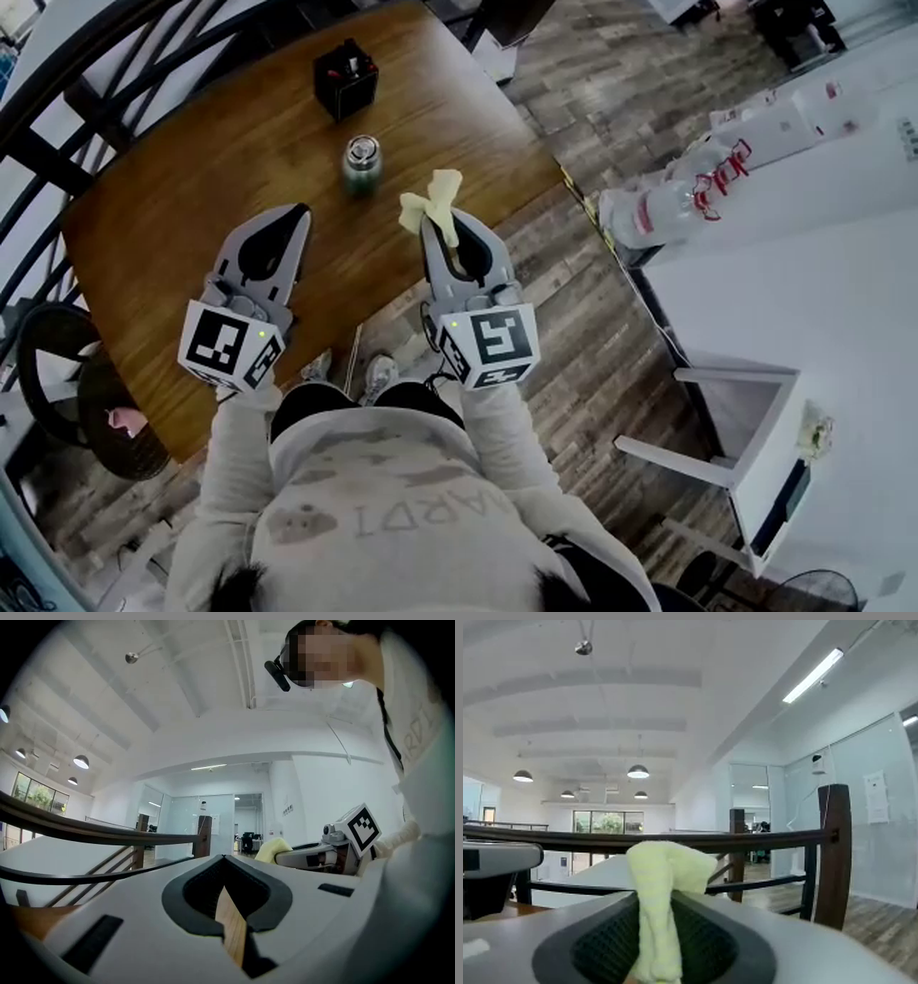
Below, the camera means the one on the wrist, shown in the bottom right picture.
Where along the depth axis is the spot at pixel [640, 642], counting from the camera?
About 2.314 m
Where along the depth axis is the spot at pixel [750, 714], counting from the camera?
About 1.870 m
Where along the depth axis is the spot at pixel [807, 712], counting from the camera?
About 3.214 m
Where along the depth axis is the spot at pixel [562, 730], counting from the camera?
About 3.946 m
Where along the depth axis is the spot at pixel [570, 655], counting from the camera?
About 2.253 m
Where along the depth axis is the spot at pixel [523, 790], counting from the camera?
About 5.108 m
